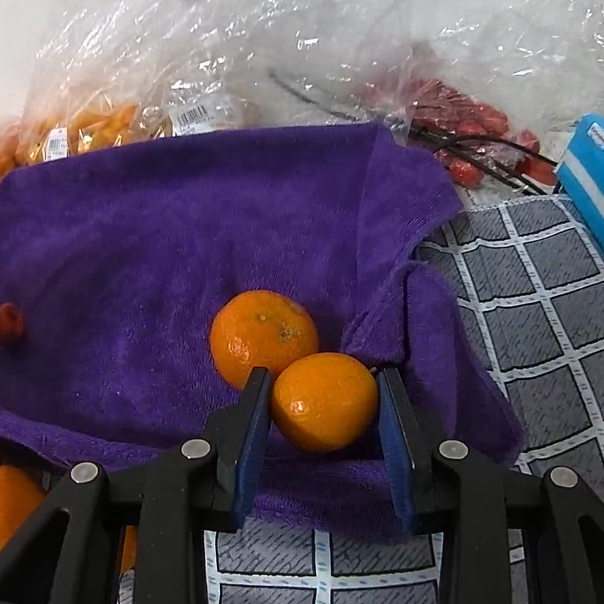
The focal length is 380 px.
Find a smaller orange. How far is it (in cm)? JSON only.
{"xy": [325, 400], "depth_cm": 10.3}
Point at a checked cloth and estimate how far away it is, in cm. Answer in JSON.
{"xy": [591, 357], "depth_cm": 14.3}
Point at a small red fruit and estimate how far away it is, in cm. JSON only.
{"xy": [8, 324], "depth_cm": 15.4}
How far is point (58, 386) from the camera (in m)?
0.148
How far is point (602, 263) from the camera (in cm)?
16.9
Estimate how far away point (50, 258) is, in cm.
20.7
